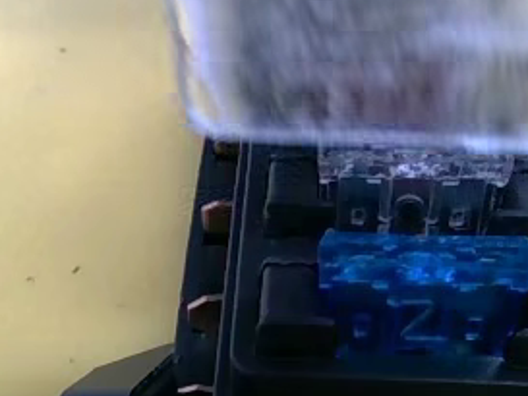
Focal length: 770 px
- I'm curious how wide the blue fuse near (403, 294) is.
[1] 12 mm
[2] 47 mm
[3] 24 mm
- 1
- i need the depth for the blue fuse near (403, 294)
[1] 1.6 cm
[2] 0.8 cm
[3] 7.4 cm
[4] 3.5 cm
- 3
